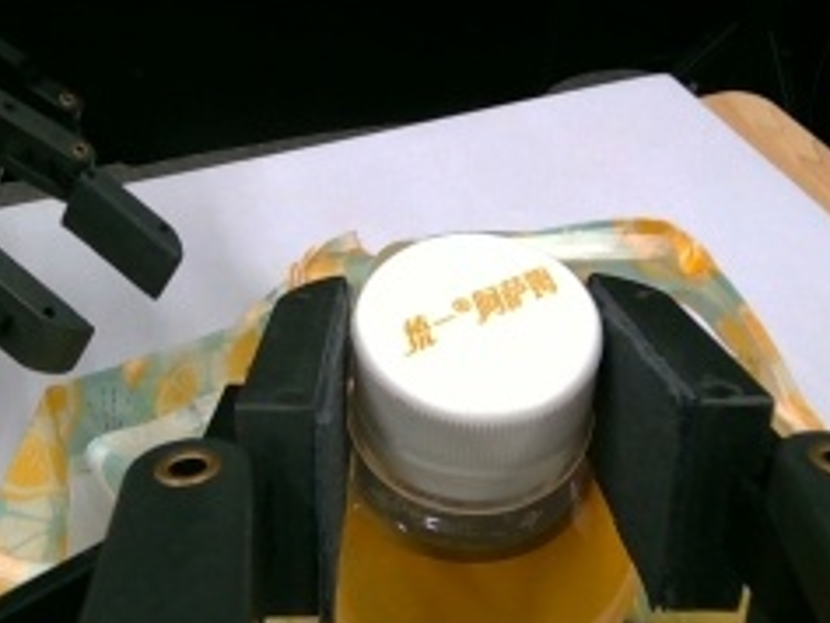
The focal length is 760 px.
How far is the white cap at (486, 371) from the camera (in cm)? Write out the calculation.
Physical size ≈ 2.7 cm
Opposite edges: (355, 371), (593, 371)
Size in the image = 593 - 355 = 238 px
Distance from the camera = focal length · physical size / size in the image = 760 · 2.7 / 238 = 8.6 cm
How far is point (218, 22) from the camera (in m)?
1.112
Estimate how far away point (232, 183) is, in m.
0.400
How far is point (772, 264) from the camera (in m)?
0.374
